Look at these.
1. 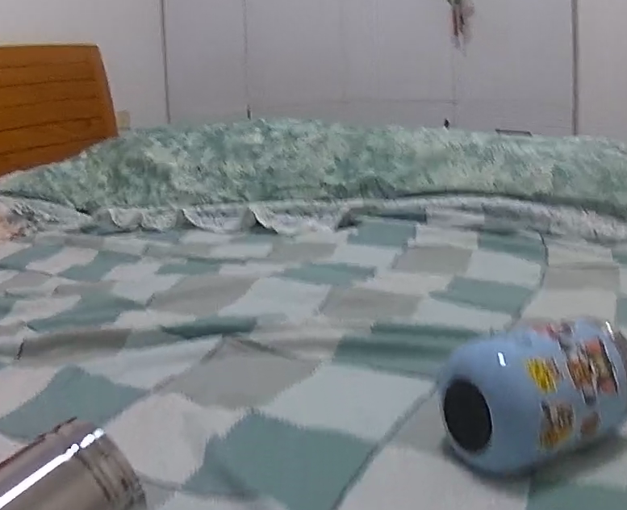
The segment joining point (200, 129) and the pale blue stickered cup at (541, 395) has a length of 128.9 cm.
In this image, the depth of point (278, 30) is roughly 239.8 cm.
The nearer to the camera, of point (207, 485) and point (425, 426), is point (207, 485).
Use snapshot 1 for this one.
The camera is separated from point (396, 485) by 32.2 cm.
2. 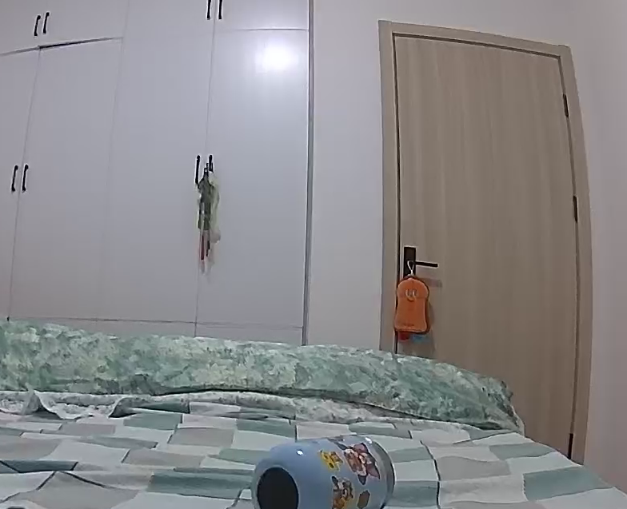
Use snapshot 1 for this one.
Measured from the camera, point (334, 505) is 30.5 cm away.
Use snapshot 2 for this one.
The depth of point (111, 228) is 246.3 cm.
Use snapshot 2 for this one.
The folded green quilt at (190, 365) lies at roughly 119.9 cm from the camera.
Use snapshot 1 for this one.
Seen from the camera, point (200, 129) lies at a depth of 146.3 cm.
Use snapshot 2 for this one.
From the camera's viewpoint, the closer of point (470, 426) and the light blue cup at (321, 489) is the light blue cup at (321, 489).
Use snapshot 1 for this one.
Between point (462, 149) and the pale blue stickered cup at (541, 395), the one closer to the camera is the pale blue stickered cup at (541, 395).
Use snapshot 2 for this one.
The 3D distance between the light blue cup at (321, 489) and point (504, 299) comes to 213.5 cm.
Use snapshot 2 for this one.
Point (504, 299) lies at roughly 241.7 cm from the camera.
